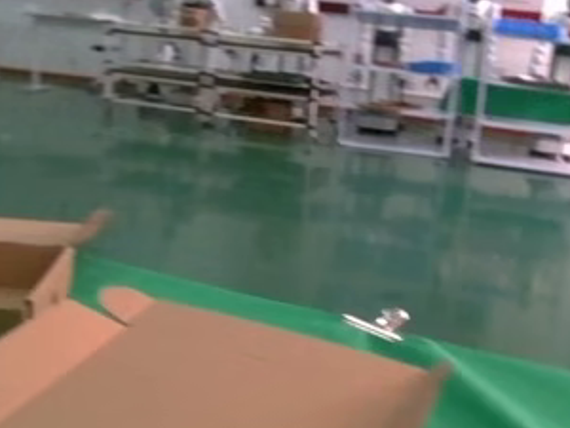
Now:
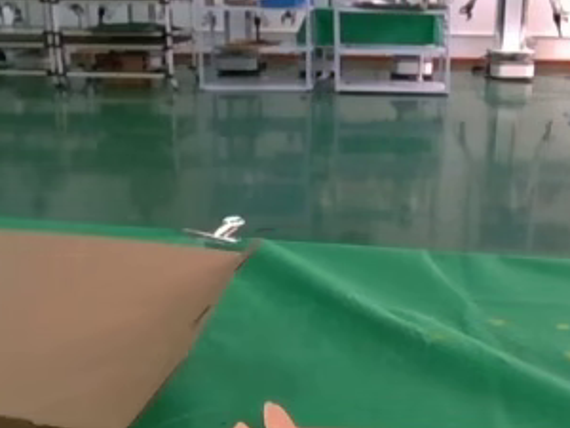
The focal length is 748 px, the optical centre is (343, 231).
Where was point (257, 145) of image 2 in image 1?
[385, 206]
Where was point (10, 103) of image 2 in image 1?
[158, 135]
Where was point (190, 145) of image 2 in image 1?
[320, 197]
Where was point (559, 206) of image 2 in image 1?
out of view
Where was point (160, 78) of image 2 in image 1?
[300, 128]
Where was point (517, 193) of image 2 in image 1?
out of view
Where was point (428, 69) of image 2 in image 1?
[568, 150]
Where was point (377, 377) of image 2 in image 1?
out of view
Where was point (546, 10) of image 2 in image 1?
out of view
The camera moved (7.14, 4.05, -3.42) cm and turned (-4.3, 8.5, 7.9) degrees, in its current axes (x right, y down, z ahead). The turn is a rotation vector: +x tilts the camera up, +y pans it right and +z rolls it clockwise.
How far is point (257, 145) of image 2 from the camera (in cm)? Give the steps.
In image 1: (385, 206)
Lens distortion: small
With the camera's turn undone = (385, 206) rotated by (4.3, -8.5, -7.9) degrees = (266, 152)
Shift in x = 266 - 257 = 9 px, too small to triangulate
Estimated depth ≈ 402.5 cm
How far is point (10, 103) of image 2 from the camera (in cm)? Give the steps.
In image 1: (158, 135)
Lens distortion: small
With the camera's turn undone = (158, 135) rotated by (4.3, -8.5, -7.9) degrees = (16, 107)
Shift in x = 16 - 10 = 6 px, too small to triangulate
Estimated depth ≈ 488.0 cm
